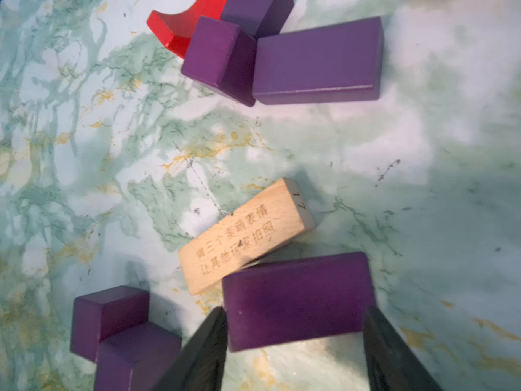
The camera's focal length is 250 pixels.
the tan block located at <275, 217> width - 24 mm
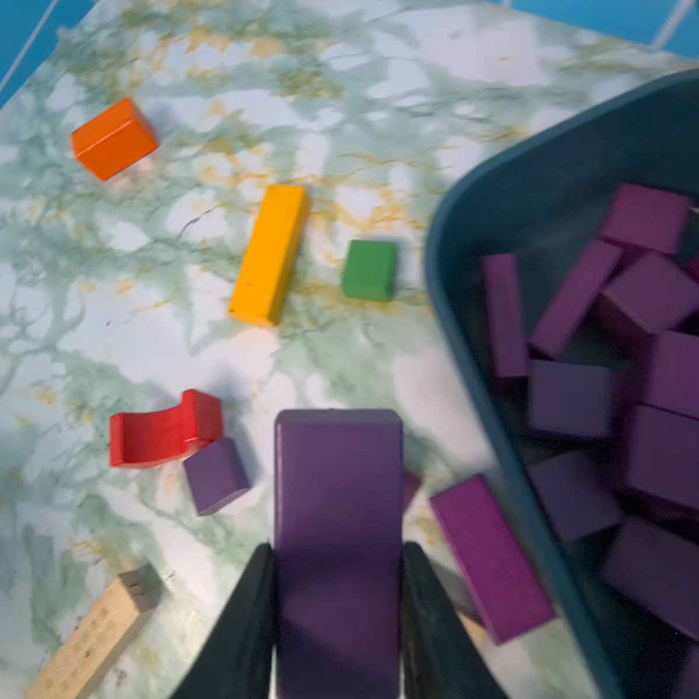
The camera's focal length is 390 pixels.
the purple bar located at <503, 585> width - 27 mm
